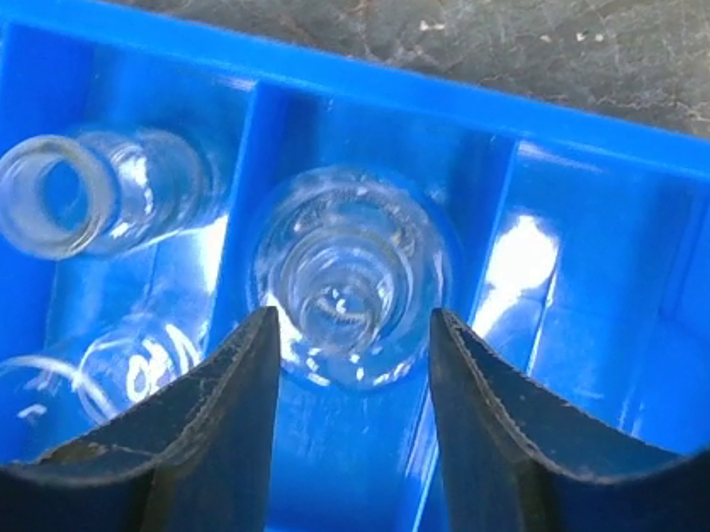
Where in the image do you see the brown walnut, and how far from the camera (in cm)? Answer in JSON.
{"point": null, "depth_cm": null}
